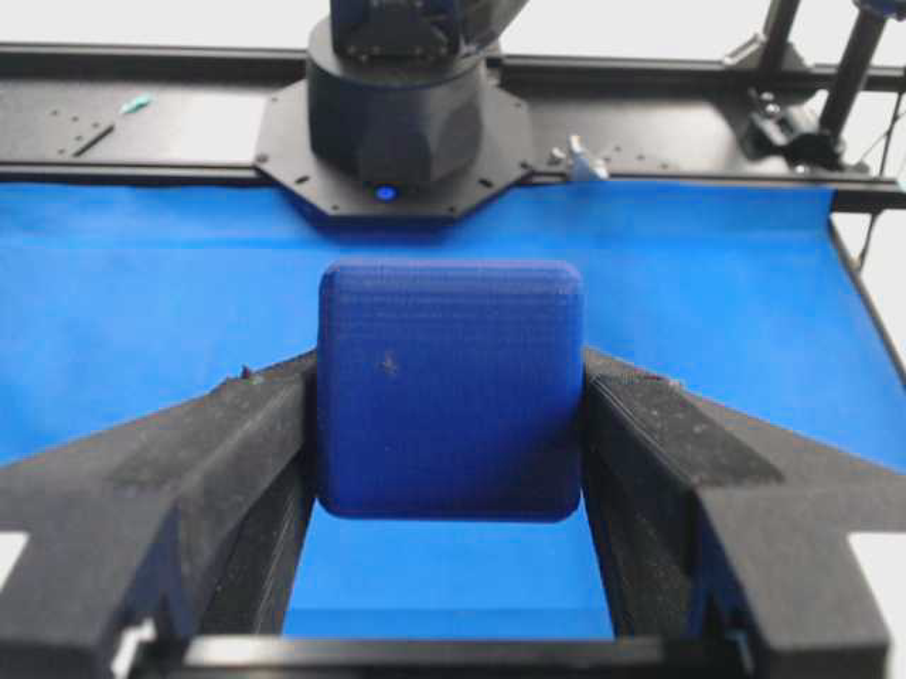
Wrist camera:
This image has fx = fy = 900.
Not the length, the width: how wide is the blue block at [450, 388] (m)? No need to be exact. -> Something like 0.04m.
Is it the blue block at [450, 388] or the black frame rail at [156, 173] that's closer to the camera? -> The blue block is in front.
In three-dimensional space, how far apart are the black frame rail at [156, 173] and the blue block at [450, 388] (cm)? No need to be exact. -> Around 54cm, point to point.
